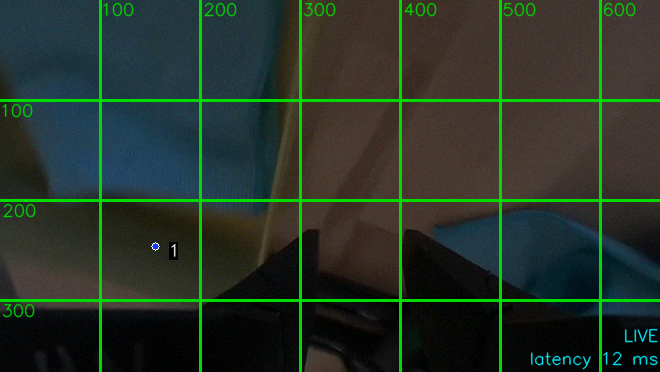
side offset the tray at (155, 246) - left by 14 centimeters
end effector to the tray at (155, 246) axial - 11 centimeters
